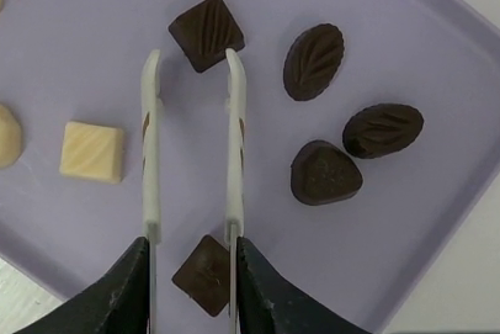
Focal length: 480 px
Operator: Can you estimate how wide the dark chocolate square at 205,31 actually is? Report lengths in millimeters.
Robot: 26 mm
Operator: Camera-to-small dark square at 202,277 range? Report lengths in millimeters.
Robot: 215 mm
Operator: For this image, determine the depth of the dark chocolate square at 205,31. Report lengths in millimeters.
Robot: 216 mm
